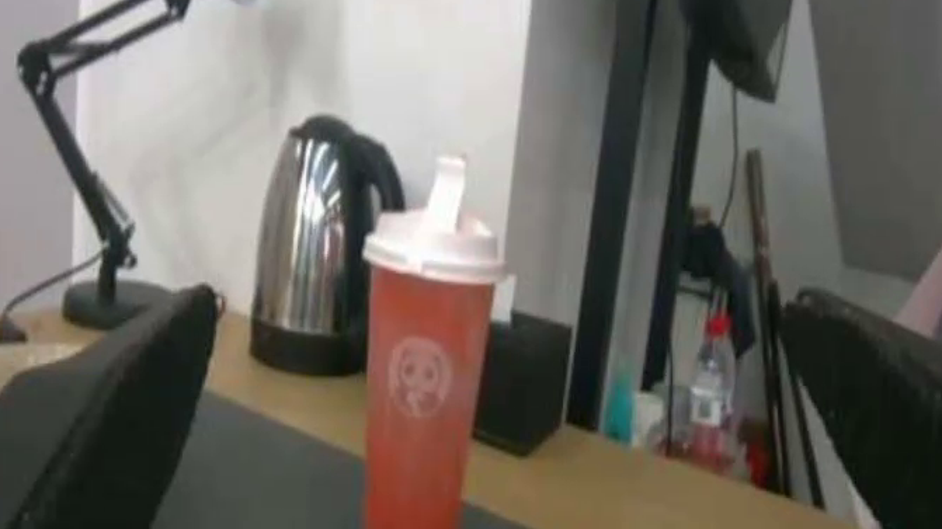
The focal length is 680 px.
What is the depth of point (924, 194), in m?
1.518
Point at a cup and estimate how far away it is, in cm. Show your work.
Location: (420, 435)
Edge pixels: (366, 391), (477, 392)
Apparent size = √((477 - 366)² + (392 - 391)²) = 111 px
Real size ≈ 6.8 cm
Distance = focal length × real size / apparent size = 680 × 6.8 / 111 = 41.7 cm
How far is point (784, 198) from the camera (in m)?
2.663
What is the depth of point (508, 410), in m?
0.724
